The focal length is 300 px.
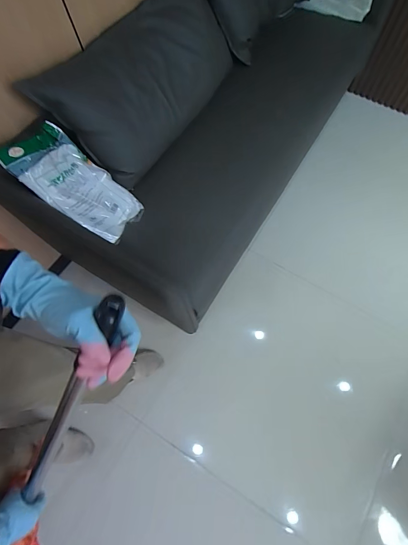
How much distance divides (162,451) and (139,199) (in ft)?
3.15

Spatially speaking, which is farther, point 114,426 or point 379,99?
point 379,99

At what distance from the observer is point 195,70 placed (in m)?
0.98

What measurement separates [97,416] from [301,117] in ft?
4.71

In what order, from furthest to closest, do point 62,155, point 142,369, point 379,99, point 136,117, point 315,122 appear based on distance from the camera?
point 379,99 > point 315,122 > point 142,369 > point 136,117 > point 62,155

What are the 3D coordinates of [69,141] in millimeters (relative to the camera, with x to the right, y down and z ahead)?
(-358, -359, 822)

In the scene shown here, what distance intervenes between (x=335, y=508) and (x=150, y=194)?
1273 mm

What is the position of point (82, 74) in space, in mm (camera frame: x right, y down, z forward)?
(-360, -595, 894)

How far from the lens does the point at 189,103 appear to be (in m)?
1.00

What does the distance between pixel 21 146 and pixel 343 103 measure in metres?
1.80

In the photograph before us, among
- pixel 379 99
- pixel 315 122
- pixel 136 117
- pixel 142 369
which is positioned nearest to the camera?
pixel 136 117

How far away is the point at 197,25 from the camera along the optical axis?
0.94 m

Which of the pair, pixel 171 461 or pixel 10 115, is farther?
pixel 171 461

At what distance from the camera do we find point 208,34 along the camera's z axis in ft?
3.18

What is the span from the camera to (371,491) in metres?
1.09

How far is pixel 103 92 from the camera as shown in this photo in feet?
2.93

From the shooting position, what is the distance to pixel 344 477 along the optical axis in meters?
1.17

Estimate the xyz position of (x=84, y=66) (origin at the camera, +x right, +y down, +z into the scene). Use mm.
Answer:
(-352, -618, 892)

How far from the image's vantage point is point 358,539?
3.259 feet

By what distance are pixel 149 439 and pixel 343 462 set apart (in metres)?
0.78

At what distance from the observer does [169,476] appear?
124.0 centimetres

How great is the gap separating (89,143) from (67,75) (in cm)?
22.6

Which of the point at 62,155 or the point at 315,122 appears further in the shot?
the point at 315,122
